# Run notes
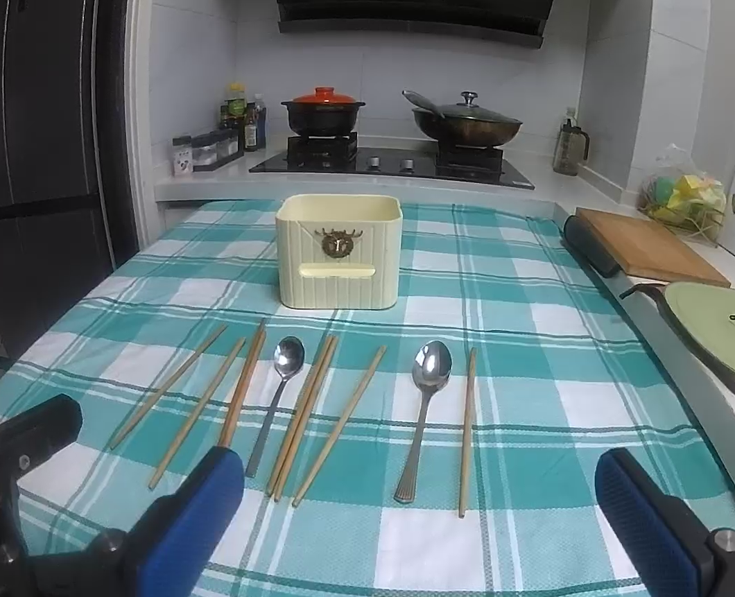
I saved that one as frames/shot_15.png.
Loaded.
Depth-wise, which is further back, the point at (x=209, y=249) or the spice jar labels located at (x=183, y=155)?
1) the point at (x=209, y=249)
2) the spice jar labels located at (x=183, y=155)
2)
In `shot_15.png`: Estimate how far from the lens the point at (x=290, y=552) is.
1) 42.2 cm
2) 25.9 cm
2)
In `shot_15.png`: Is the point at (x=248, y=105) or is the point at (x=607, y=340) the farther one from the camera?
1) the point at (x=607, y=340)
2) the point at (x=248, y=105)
2)
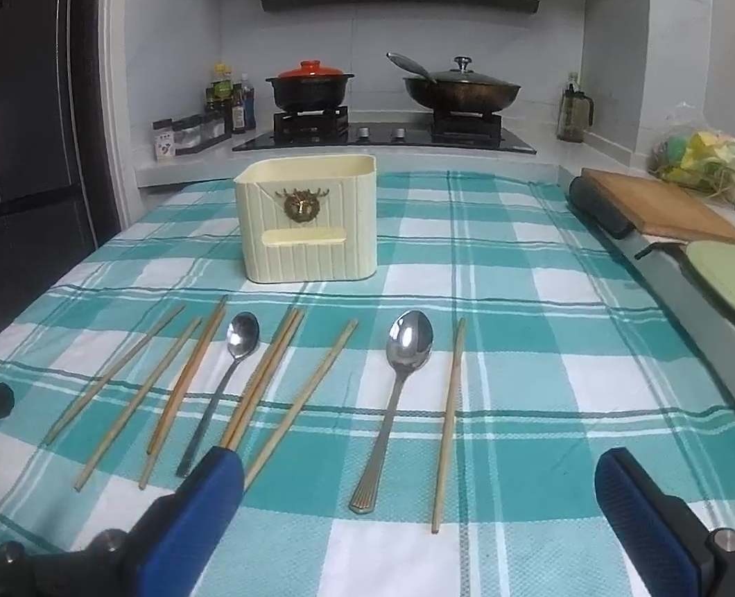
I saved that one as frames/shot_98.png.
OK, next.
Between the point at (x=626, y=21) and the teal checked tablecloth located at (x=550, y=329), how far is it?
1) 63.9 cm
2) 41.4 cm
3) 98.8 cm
3)
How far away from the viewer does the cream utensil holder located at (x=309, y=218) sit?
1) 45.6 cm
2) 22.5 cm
1)
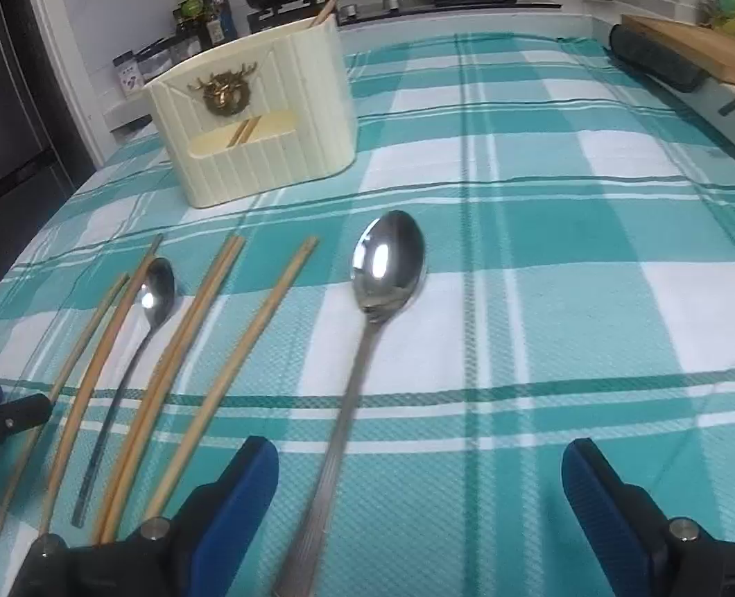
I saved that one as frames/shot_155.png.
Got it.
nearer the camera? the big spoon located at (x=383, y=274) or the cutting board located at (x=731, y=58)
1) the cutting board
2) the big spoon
2)
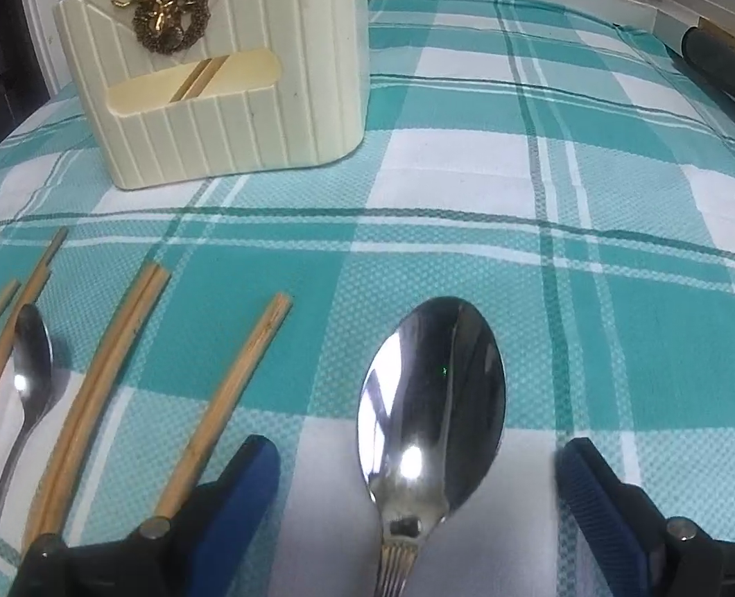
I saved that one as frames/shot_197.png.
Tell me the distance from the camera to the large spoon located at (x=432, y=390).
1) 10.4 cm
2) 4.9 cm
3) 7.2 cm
1)
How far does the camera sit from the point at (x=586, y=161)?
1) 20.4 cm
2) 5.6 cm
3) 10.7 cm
1)
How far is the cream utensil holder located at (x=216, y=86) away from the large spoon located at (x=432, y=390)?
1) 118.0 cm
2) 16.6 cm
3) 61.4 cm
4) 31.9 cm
2)
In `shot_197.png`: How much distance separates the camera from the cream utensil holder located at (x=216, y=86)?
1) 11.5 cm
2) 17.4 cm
2)
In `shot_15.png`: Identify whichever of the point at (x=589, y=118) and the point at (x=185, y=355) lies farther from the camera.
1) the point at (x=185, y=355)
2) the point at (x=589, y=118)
2)
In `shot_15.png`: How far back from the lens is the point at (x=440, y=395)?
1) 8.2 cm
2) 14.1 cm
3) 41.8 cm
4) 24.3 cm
3)
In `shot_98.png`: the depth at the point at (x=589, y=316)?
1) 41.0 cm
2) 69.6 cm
1)
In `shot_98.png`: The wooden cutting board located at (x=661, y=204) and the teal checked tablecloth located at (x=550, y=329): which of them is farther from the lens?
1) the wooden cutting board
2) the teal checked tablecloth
1)
